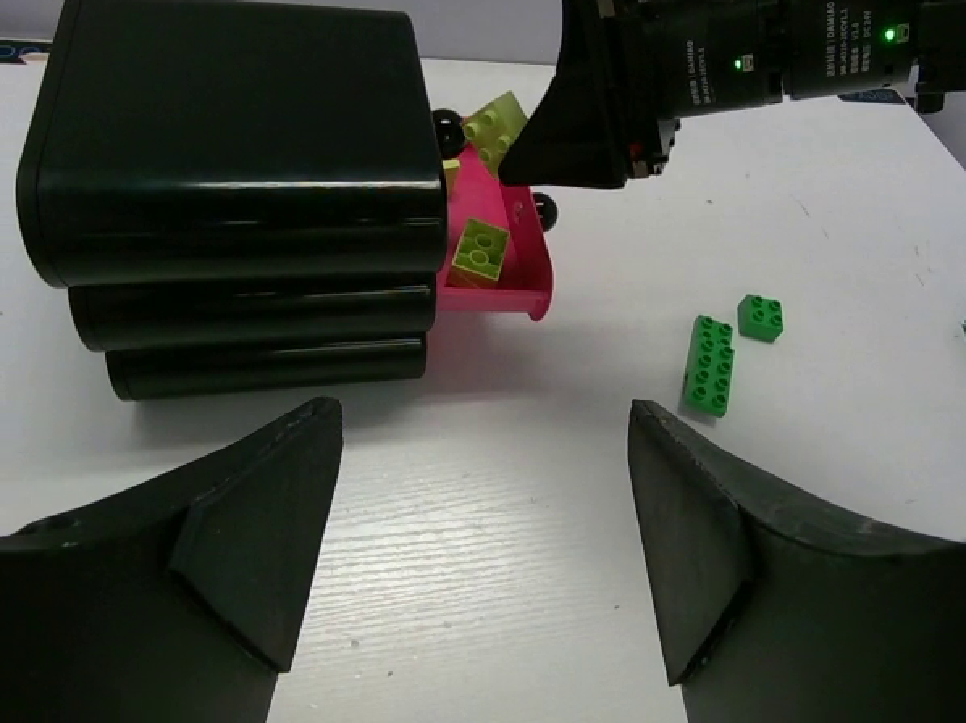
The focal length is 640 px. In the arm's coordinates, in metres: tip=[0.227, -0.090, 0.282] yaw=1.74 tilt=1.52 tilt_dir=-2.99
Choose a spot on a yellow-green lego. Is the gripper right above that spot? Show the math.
Yellow-green lego: pixel (482, 246)
Where the gripper would land: (392, 643)
Gap right in the picture ≈ 0.028 m
Gap up in the picture ≈ 0.234 m
Picture right, in the arm's axes = (cos(yaw), sin(yaw)) = (cos(1.74), sin(1.74)) = (-0.168, 0.986)
Picture up, in the arm's axes = (-sin(yaw), cos(yaw)) = (-0.986, -0.168)
Move = gap right * picture right + gap up * picture up = 0.028 * (-0.168, 0.986) + 0.234 * (-0.986, -0.168) = (-0.235, -0.012) m
New position = tip + move = (0.227, -0.090) + (-0.235, -0.012) = (-0.008, -0.102) m
Distance to move = sqrt((-0.235)^2 + (-0.012)^2) = 0.235 m
Lined up (within 0.02 m)? 0.235 >= 0.02, so no
